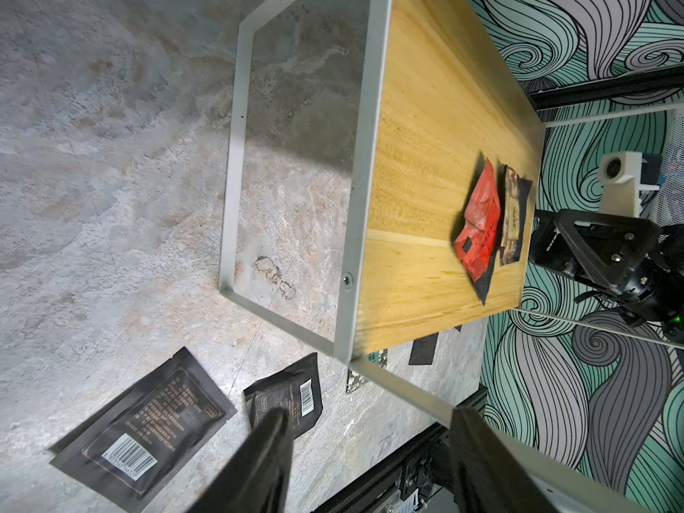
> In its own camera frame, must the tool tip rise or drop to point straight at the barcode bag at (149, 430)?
down
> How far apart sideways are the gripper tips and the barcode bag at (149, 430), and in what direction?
left: 167 millimetres
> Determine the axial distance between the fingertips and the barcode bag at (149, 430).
~80 millimetres
